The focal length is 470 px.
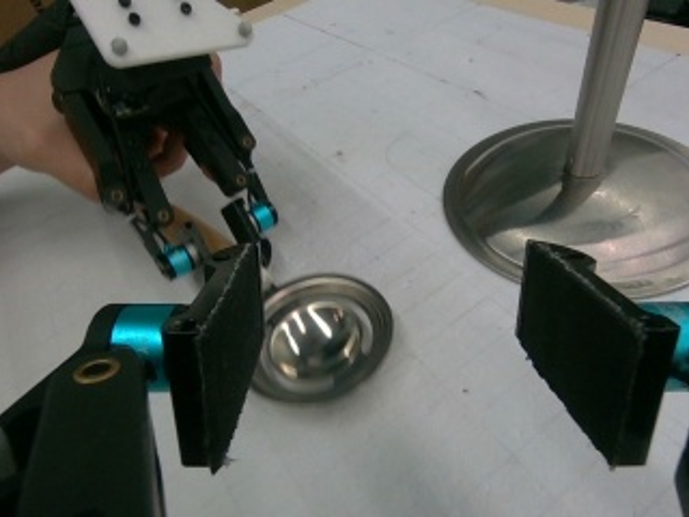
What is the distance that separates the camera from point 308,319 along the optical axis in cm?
22.6

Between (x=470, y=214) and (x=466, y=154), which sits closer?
(x=470, y=214)

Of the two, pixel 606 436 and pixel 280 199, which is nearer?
pixel 606 436

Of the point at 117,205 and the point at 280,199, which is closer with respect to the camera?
the point at 117,205

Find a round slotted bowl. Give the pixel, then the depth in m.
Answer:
(319, 334), 0.220 m

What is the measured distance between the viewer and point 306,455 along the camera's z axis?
187mm

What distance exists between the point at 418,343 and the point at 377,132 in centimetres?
18.4

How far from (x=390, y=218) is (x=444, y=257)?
45mm

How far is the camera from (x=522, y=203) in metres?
0.26

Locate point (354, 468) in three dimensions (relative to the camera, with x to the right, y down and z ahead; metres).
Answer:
(0.004, 0.081, 0.180)

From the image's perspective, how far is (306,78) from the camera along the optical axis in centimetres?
42.4

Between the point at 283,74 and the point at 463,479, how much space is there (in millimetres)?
384

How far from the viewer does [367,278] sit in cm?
24.6

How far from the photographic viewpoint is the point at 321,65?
1.435ft

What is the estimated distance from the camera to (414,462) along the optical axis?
17.7cm

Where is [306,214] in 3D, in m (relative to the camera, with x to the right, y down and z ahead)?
(-0.024, -0.028, 0.293)

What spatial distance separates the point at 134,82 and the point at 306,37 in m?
0.32

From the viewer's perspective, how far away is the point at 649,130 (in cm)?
28.0
